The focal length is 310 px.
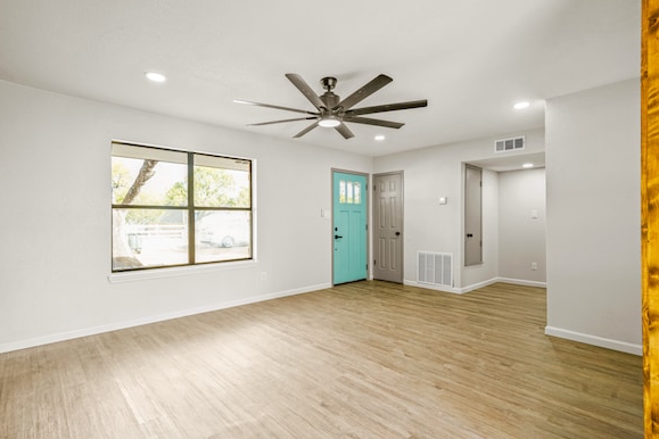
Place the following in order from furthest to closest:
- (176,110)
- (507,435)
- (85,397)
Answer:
(176,110), (85,397), (507,435)

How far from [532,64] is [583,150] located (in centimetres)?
123

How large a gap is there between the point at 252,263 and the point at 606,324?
440 cm

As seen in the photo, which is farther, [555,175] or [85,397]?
[555,175]

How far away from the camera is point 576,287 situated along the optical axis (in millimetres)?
3443

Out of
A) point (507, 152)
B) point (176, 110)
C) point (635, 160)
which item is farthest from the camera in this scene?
point (507, 152)

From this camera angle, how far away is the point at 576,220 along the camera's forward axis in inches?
135

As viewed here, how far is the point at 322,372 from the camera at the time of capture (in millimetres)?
2647

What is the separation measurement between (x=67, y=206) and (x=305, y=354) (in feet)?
9.98

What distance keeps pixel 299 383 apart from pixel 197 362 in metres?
1.05

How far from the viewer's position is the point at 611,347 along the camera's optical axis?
319cm

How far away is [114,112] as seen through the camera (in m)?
3.69

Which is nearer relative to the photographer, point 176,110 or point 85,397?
point 85,397

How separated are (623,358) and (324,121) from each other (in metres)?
3.63

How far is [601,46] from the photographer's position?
8.36 feet

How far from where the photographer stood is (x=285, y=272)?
5354 mm

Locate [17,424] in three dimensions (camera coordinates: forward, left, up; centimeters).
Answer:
(195, 199, -131)

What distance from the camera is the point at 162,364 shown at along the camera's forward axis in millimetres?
2790

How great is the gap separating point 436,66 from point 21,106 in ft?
13.5

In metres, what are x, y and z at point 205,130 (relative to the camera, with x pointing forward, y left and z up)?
(4.46, 1.78, 1.27)

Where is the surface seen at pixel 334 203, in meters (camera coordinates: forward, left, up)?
(6.14, -0.09, 0.32)

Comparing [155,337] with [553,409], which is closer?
[553,409]

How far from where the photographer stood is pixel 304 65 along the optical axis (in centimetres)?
278
